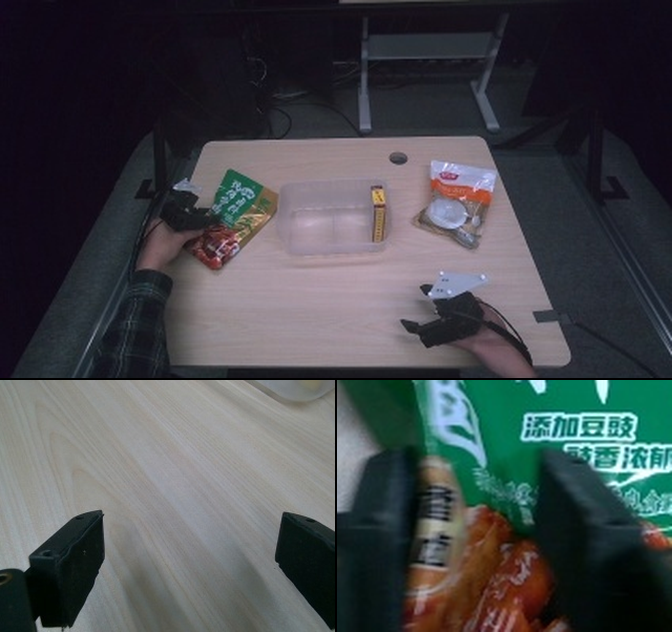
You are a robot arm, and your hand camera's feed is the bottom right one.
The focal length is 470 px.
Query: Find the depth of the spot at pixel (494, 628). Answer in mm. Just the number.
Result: 82
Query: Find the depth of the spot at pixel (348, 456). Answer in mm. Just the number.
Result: 115
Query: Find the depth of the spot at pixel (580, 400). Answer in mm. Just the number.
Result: 116
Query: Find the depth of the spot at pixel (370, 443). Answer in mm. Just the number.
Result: 117
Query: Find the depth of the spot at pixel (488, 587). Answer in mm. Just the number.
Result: 85
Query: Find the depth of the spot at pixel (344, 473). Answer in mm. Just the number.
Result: 114
